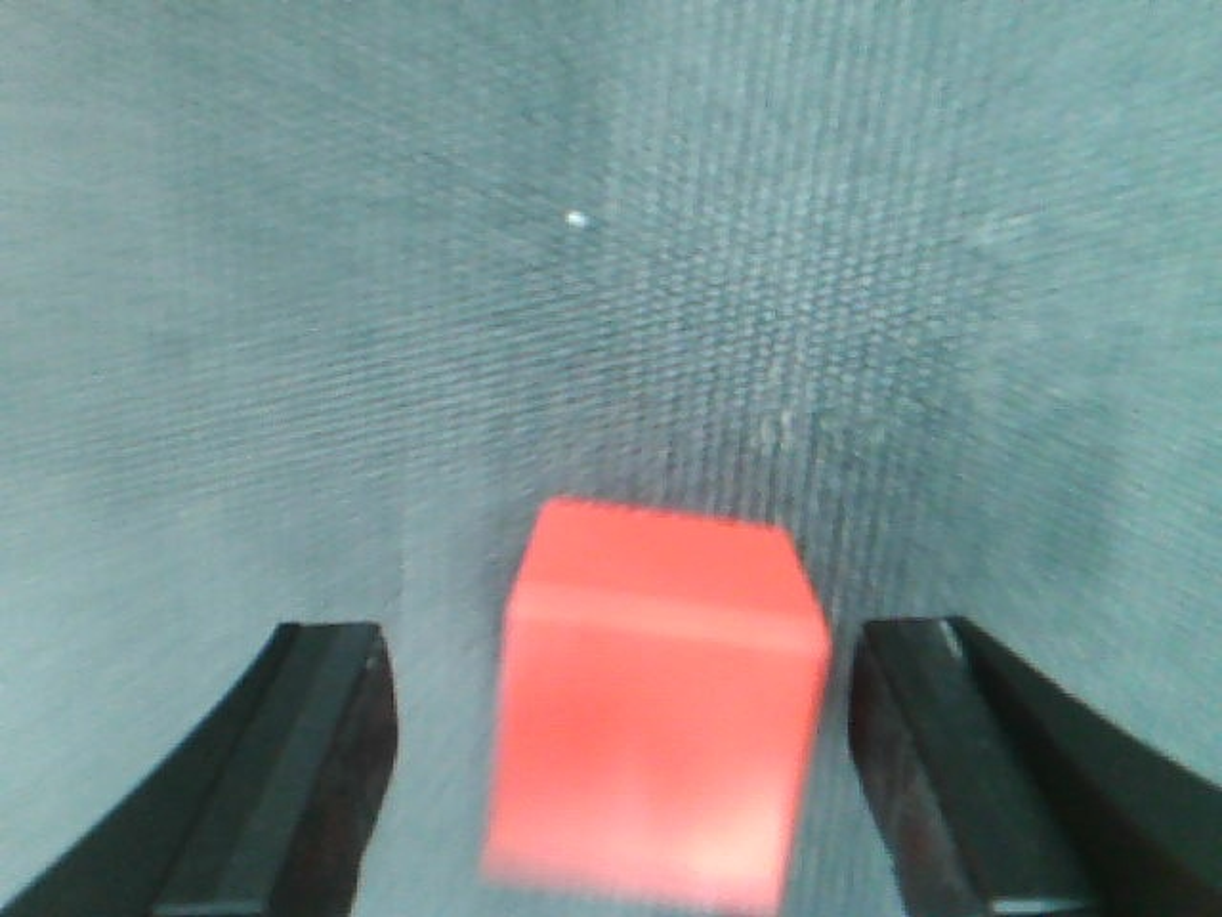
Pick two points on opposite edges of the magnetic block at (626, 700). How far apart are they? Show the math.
True size ≈ 3.4 cm
Edges: (498, 682), (814, 728)
Size in the image = √((814 - 498)² + (728 - 682)²) = 319 px
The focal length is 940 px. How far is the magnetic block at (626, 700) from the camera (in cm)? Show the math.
Distance = focal length · true size / size in the image = 940 · 3.4 / 319 = 10.0 cm
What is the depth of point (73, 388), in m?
0.137
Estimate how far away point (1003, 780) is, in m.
0.089
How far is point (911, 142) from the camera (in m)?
0.120
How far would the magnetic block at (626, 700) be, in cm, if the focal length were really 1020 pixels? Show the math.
Distance = focal length · true size / size in the image = 1020 · 3.4 / 319 = 10.9 cm
